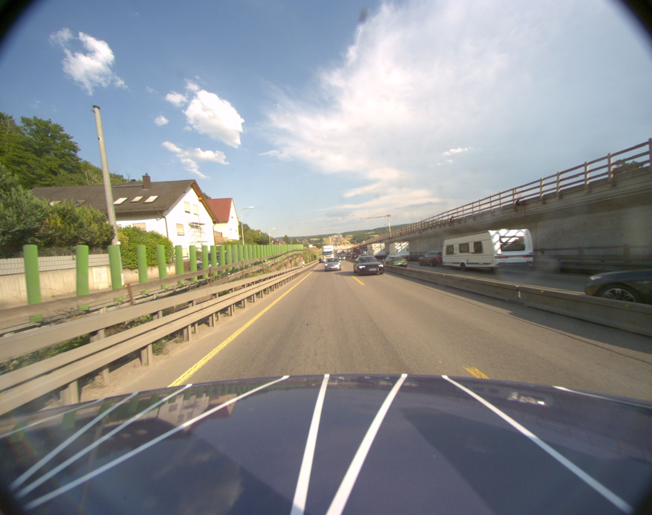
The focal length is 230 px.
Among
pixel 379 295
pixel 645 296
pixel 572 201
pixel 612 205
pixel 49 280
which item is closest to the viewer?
pixel 645 296

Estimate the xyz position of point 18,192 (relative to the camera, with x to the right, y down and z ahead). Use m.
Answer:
(-12.02, -2.63, 8.90)

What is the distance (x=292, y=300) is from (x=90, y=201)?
28.8m

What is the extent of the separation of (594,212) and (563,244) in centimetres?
273

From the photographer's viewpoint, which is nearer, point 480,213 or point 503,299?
point 503,299

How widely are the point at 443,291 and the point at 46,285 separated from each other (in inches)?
671

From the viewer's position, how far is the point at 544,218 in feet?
54.5

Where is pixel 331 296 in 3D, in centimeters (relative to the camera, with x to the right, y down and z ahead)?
(18, 153, 963)

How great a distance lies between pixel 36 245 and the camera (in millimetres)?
9569

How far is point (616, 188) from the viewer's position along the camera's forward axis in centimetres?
1187

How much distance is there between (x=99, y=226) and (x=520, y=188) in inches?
1085

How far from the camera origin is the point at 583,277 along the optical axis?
11.7 m

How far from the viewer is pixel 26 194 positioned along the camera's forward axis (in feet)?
30.5

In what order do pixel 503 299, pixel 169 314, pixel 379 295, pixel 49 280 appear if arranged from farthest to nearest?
pixel 49 280 → pixel 379 295 → pixel 503 299 → pixel 169 314

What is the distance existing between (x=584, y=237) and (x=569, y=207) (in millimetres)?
2151

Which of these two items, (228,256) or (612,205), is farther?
(612,205)

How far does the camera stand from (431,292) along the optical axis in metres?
9.43

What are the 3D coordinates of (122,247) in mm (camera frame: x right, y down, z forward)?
(-11992, -738, 13430)

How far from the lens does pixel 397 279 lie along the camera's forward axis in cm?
1411

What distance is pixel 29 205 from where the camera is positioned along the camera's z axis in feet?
29.3

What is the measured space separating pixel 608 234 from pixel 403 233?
3390cm

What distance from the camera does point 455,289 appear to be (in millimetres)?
9116

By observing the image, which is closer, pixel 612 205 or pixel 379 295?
pixel 379 295
